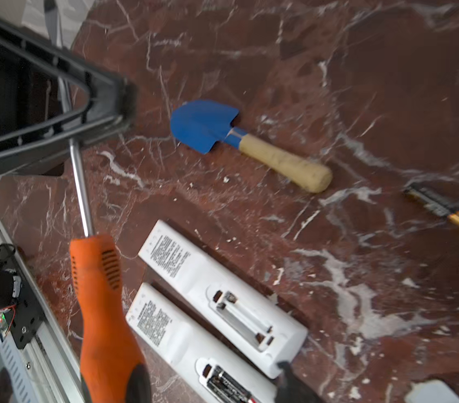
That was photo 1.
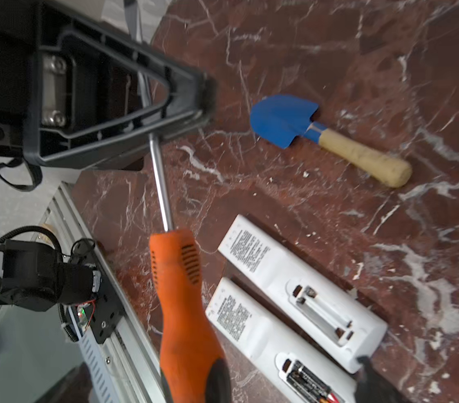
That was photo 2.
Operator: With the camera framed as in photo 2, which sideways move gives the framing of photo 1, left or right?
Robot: Right.
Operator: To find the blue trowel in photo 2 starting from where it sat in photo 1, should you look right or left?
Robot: Right.
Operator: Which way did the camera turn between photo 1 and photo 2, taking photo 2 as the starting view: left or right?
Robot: Right.
